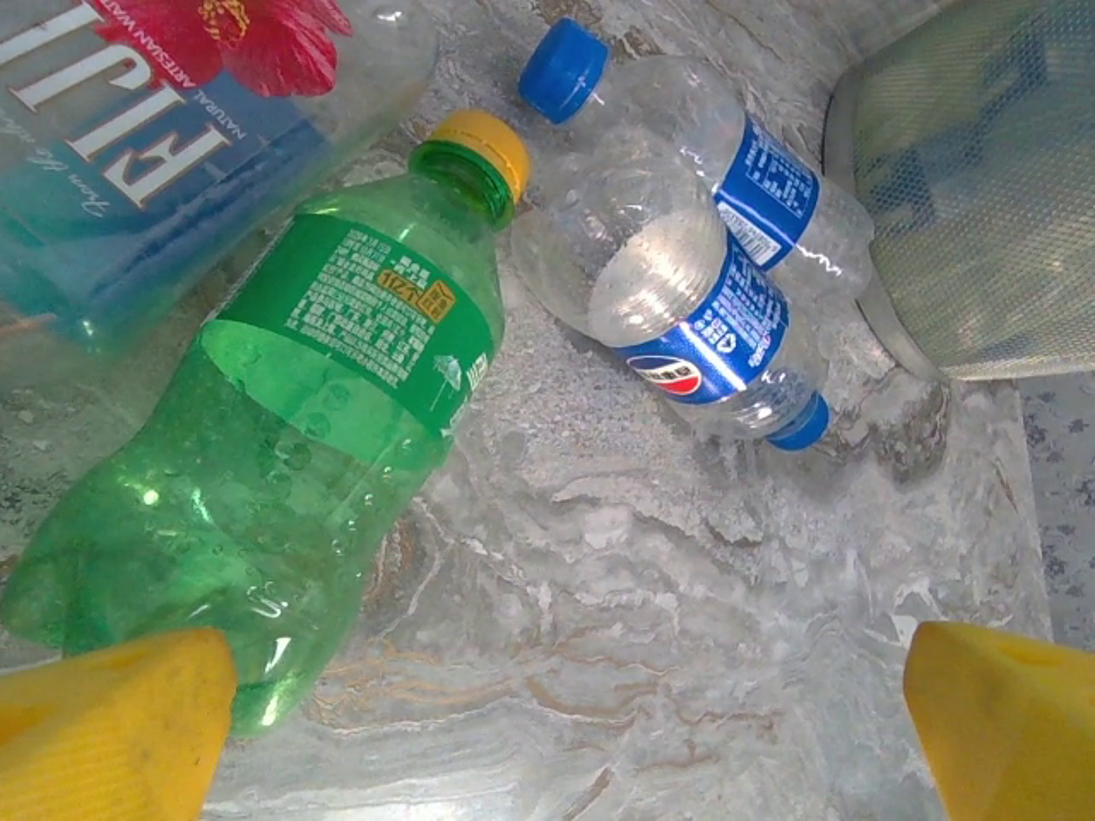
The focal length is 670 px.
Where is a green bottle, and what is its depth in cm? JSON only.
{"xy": [305, 414], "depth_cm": 12.8}
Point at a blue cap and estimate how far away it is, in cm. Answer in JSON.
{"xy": [565, 69], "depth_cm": 21.7}
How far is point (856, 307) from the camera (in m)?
0.383
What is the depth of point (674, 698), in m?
0.259
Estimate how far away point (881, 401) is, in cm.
38.8
